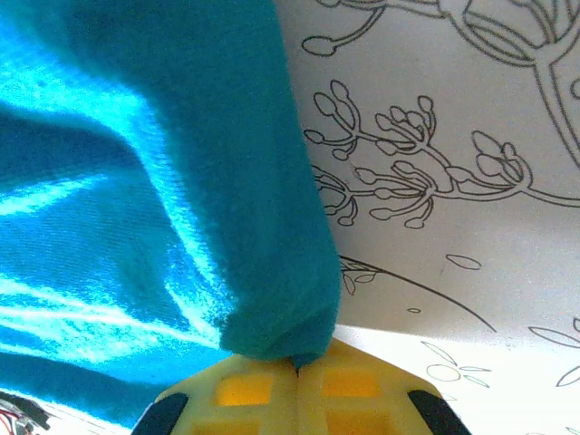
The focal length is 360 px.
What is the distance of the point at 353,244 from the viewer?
0.079 meters

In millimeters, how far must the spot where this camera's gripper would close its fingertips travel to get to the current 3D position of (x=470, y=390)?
49

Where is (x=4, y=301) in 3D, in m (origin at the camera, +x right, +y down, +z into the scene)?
(-0.088, 0.026, 0.107)

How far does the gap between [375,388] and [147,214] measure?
0.057m

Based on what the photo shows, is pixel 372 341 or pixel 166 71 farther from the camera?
pixel 372 341

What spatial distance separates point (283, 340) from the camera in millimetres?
74

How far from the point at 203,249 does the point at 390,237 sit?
0.038m

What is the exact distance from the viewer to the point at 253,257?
6.4cm

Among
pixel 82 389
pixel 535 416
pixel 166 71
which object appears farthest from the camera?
pixel 82 389

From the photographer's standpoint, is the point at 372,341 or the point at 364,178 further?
the point at 372,341

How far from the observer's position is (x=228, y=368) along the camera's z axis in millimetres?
72

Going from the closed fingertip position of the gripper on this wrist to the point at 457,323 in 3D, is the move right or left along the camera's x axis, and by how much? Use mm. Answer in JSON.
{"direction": "right", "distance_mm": 37}

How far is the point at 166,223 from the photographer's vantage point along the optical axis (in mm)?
72

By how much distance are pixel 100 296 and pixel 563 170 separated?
0.330 ft

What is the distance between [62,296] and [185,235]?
0.056 m

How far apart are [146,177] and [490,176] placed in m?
0.062

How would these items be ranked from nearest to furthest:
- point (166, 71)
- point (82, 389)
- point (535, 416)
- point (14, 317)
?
1. point (166, 71)
2. point (535, 416)
3. point (14, 317)
4. point (82, 389)

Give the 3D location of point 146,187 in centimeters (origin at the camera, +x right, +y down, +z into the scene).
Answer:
(-2.9, -0.6, 6.9)

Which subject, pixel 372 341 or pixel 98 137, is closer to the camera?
pixel 98 137

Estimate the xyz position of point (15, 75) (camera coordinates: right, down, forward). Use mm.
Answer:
(-46, -23, 58)

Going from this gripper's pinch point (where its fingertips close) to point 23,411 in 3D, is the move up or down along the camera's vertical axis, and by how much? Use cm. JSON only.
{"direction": "down", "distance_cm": 17.2}

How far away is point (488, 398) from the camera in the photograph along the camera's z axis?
9.5 cm

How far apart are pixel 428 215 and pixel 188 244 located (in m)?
0.045

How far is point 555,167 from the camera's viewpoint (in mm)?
55

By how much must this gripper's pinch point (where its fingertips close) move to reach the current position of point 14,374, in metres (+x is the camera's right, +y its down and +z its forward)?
(-0.124, 0.034, 0.062)

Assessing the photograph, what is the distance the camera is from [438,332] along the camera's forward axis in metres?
0.086

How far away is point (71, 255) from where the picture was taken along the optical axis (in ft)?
0.277
